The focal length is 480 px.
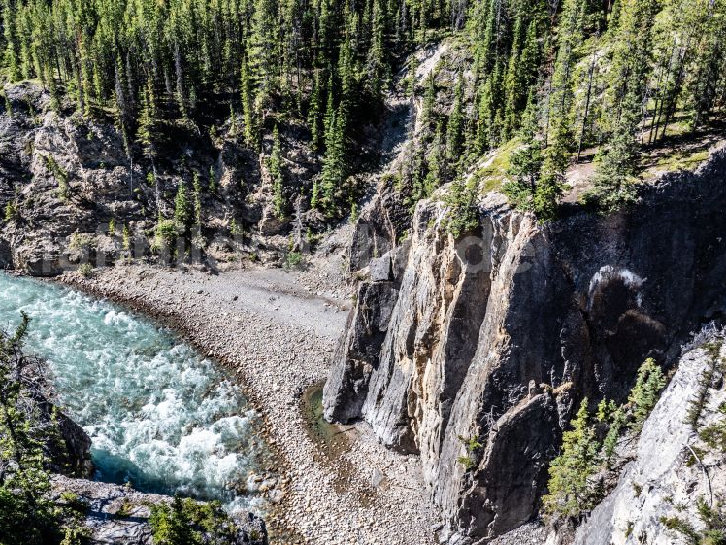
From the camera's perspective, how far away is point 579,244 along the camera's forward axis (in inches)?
1186

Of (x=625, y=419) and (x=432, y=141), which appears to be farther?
(x=432, y=141)

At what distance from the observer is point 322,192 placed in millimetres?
72675

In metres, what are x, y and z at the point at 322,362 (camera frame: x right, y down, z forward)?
(-4.36, 9.54, 51.10)

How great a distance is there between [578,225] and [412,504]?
22.7 metres

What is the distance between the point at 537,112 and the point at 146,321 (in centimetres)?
5126

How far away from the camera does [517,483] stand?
31983 millimetres

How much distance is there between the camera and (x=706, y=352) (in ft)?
82.1

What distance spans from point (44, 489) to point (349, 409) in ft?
85.2

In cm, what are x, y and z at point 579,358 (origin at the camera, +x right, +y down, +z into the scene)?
(1310, 527, 3093)

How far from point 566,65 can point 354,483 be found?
133 feet

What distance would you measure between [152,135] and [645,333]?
230 feet

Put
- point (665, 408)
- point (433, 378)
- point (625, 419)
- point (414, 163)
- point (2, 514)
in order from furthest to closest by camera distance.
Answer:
1. point (414, 163)
2. point (433, 378)
3. point (625, 419)
4. point (665, 408)
5. point (2, 514)

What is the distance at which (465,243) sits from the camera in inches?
1269

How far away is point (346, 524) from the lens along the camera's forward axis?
115 feet

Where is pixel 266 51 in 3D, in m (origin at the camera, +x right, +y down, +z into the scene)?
(-16.02, -36.45, 78.65)

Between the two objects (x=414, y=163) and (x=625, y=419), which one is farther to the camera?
(x=414, y=163)

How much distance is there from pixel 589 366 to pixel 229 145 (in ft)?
207

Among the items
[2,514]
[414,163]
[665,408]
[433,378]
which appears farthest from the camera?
[414,163]

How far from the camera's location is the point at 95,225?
2711 inches

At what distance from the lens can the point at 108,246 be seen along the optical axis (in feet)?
221

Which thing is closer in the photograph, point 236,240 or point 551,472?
point 551,472

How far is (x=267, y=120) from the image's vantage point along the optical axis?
78.4m
